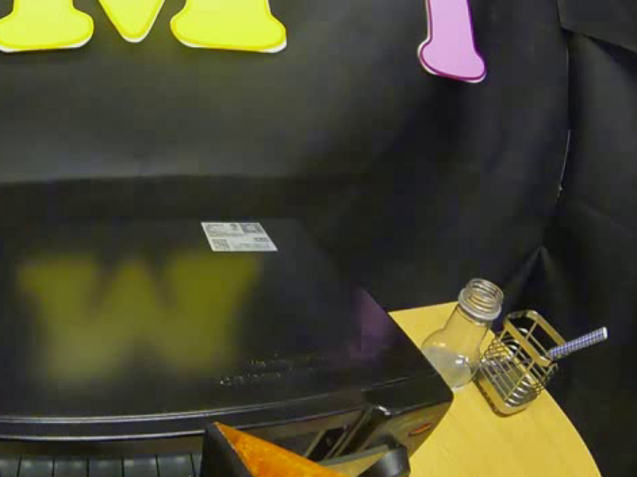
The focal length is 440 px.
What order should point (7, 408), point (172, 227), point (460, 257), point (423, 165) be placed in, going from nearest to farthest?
point (7, 408), point (172, 227), point (423, 165), point (460, 257)

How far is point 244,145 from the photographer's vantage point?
476 millimetres

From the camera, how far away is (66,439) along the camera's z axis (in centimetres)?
10.8

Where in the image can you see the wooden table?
[517,465]

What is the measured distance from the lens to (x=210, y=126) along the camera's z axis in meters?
0.449

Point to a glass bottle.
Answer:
[460, 333]

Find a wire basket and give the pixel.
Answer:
(525,365)

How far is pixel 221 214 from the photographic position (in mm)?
490

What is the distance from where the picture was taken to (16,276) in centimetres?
18.5

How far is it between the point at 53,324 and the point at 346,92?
1.533 feet

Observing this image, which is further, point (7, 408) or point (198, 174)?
point (198, 174)

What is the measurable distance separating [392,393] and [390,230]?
18.89 inches

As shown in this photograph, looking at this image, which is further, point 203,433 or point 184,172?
point 184,172

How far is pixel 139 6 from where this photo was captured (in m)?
0.368

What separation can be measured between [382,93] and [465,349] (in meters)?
0.380

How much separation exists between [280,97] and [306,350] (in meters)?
0.375

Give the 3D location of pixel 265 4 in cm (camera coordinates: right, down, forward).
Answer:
(-2.7, -30.1, 43.6)

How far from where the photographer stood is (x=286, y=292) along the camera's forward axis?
0.232m

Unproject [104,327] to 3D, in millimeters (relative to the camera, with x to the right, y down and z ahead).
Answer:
(-91, 45, 167)

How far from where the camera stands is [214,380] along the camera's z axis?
0.156 meters

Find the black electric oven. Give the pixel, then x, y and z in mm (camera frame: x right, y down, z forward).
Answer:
(112, 330), at (-86, 46, 167)
